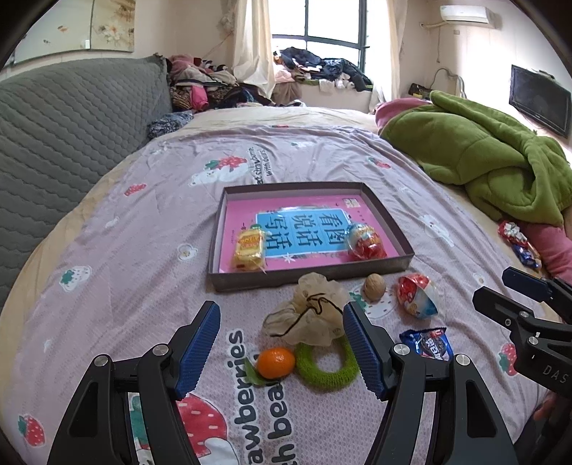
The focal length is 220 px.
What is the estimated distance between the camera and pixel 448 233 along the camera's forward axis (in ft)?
1.25

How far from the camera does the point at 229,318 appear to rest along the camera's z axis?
0.25m

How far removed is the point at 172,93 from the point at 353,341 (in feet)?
6.38

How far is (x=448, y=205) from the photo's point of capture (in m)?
0.45

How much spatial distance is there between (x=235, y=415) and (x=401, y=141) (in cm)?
91.2

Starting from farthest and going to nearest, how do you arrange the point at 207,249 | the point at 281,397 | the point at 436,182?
the point at 436,182 → the point at 207,249 → the point at 281,397

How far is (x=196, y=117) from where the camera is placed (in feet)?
4.25

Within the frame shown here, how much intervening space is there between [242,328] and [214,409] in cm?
10.4

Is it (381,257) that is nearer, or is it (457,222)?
(381,257)

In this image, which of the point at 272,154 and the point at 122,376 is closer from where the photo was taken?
the point at 122,376

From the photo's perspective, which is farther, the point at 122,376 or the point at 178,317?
the point at 178,317

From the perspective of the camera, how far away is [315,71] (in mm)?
2291

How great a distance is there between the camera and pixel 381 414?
14.8 cm

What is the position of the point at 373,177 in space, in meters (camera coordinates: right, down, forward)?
(0.233, -0.148, 0.551)

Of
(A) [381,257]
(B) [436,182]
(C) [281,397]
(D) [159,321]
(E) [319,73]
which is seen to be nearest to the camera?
(C) [281,397]

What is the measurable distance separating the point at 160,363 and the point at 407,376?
0.09 metres

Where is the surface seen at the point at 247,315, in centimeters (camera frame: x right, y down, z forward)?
(-4.8, 10.0, 25.7)

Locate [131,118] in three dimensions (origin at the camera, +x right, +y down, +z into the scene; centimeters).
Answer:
(-79.1, -60.7, 84.2)

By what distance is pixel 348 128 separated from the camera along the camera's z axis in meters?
0.93

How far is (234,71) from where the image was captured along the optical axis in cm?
185.2

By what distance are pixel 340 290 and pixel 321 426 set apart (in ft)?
0.47

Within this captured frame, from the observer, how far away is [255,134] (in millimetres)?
803

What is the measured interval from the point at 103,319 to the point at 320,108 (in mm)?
1693
